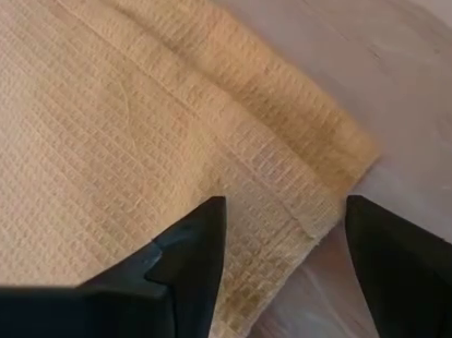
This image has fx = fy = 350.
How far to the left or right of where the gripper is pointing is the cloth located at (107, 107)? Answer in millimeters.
The side-to-side move that centers the gripper on the cloth is 72 millimetres left.
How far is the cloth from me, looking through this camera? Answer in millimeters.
The camera sees the cloth at a depth of 144 millimetres.
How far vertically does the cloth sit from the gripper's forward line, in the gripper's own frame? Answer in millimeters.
In the eye-in-hand camera, the up/down gap between the gripper's aim and the cloth is 22 millimetres up.
